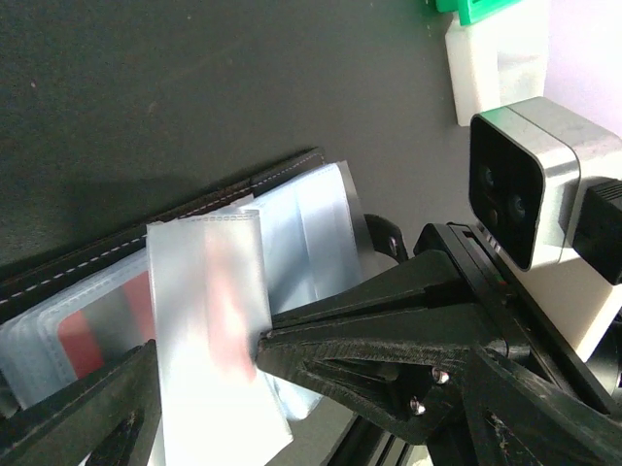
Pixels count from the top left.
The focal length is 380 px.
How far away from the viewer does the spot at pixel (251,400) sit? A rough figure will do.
13 cm

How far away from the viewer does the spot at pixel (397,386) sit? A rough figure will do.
15 cm

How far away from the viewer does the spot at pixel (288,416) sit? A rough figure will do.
16 cm

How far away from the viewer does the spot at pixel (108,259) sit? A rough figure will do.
10 cm

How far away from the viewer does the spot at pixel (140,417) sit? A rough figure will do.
8 cm

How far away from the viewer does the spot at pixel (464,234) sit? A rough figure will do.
17 cm

